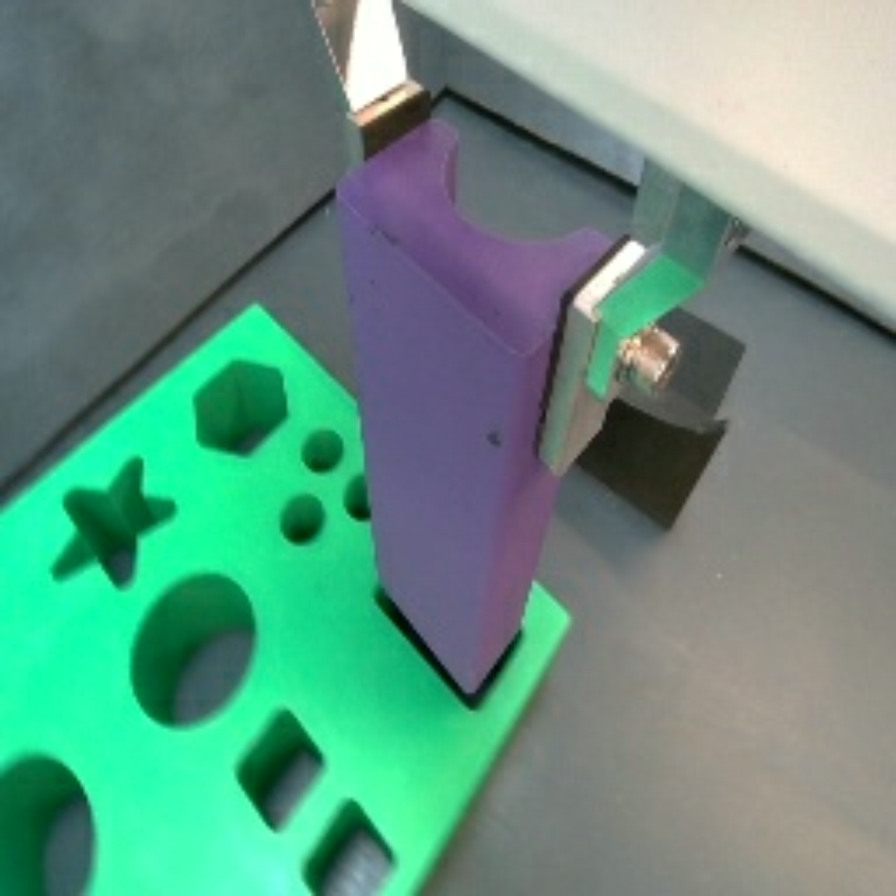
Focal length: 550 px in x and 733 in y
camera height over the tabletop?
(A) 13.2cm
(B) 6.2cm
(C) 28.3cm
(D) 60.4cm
C
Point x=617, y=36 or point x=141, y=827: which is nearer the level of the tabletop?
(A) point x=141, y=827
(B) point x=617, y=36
A
